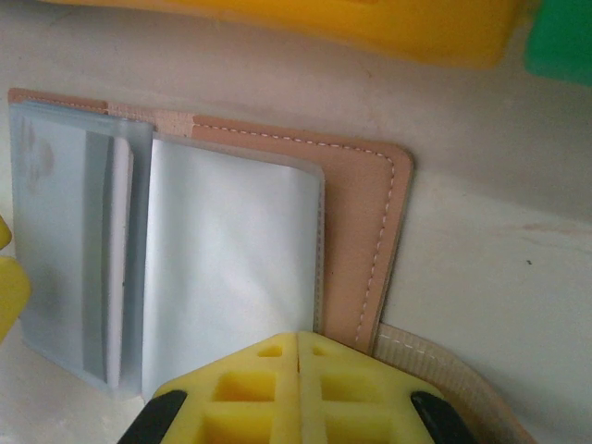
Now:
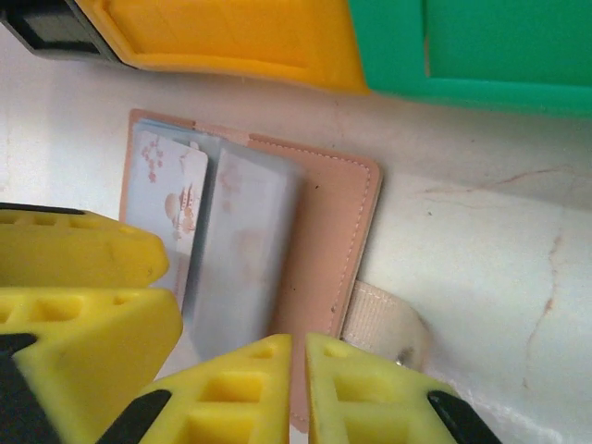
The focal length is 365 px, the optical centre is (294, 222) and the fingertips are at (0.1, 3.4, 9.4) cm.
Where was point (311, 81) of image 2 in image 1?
[371, 38]
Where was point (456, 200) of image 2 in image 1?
[577, 244]
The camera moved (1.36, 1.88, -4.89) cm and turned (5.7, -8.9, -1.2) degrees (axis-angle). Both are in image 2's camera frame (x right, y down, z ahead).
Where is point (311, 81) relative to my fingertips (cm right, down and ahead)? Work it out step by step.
Match in image 1: (371, 38)
Lens distortion: small
With the camera's turn undone = (371, 38) rotated by (-5.7, 8.9, 1.2) degrees = (431, 77)
Parallax in x = 431 - 311 = 120 px
Pixels from centre = 431 - 294 = 137 px
Depth = (focal length * move right - pixels from centre * move ahead) / parallax = (365 * 1.36 - 137 * (-4.89)) / 120 = (496.4 - (-669.93)) / 120 = 1166.33 / 120 = 9.7 cm
Right of the camera = (x - centre x) * depth / focal length = (311 - 294) * 9.7 / 365 = 0.5 cm
Down from the camera = (y - centre y) * depth / focal length = (81 - 222) * 9.7 / 365 = -3.7 cm
From the fingertips = (right, down, depth) - fingertips = (0.5, -3.7, 9.7) - (0.1, 3.4, 9.4) = (0.4, -7.1, 0.3) cm
Between the fingers? no
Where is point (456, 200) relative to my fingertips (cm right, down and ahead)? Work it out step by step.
Match in image 1: (577, 244)
Lens distortion: small
With the camera's turn undone = (577, 244) rotated by (-5.7, 8.9, 1.2) degrees = (685, 295)
Parallax in x = 685 - 456 = 229 px
Pixels from centre = 685 - 294 = 391 px
Depth = (focal length * move right - pixels from centre * move ahead) / parallax = (365 * 1.36 - 391 * (-4.89)) / 229 = (496.4 - (-1911.99)) / 229 = 2408.39 / 229 = 10.5 cm
Right of the camera = (x - centre x) * depth / focal length = (456 - 294) * 10.5 / 365 = 4.7 cm
Down from the camera = (y - centre y) * depth / focal length = (200 - 222) * 10.5 / 365 = -0.6 cm
From the fingertips = (right, down, depth) - fingertips = (4.7, -0.6, 10.5) - (0.1, 3.4, 9.4) = (4.6, -4.0, 1.1) cm
Between the fingers? no
